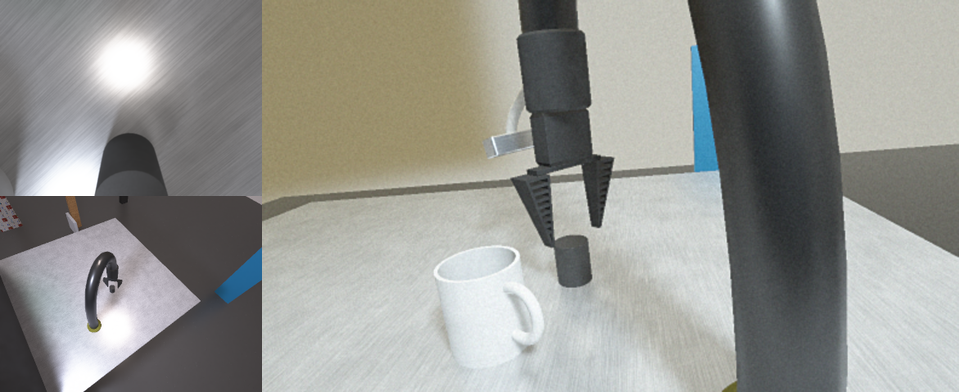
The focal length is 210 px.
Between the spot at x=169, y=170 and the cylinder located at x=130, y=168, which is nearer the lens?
The cylinder located at x=130, y=168

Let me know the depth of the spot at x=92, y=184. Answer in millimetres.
169mm

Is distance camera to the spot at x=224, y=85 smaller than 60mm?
No

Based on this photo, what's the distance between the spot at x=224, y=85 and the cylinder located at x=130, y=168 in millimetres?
92mm

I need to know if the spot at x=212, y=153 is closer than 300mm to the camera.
Yes

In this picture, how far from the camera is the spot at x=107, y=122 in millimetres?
157mm

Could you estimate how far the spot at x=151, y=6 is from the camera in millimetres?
139mm

